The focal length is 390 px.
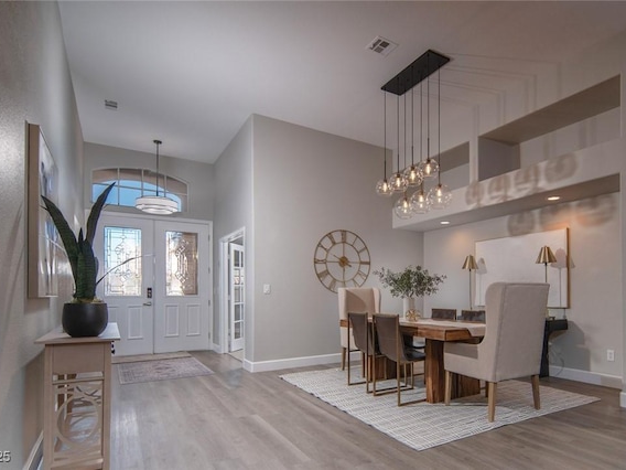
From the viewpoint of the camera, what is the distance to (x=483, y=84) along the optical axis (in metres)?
4.76

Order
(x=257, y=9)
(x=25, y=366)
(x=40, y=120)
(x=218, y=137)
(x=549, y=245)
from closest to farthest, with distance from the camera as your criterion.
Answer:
1. (x=25, y=366)
2. (x=40, y=120)
3. (x=257, y=9)
4. (x=549, y=245)
5. (x=218, y=137)

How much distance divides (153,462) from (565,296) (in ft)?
15.8

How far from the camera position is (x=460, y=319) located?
5.14 meters

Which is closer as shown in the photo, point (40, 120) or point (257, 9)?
point (40, 120)

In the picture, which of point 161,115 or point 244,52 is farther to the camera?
point 161,115

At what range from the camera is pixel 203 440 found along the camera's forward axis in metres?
2.93

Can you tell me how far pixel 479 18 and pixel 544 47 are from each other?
98cm

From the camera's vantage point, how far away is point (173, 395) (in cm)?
413

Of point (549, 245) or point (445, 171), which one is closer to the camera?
point (549, 245)

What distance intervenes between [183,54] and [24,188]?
2465 millimetres

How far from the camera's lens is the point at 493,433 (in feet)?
10.1

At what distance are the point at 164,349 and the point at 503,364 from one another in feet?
18.2

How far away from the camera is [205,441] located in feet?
9.56

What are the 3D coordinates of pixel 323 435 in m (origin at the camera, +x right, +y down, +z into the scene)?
(0.08, 1.56, 3.05)

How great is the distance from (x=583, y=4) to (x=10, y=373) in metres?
4.96

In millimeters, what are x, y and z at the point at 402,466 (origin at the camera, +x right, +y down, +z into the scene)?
(576, 1486, 2530)

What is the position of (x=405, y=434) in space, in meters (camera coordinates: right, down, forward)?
(0.71, 1.54, 3.04)

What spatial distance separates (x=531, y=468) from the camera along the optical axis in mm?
2502

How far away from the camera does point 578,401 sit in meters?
3.88

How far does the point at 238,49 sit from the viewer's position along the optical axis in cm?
396

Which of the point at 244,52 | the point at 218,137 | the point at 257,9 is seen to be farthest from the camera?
the point at 218,137

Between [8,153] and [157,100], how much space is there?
11.6 ft
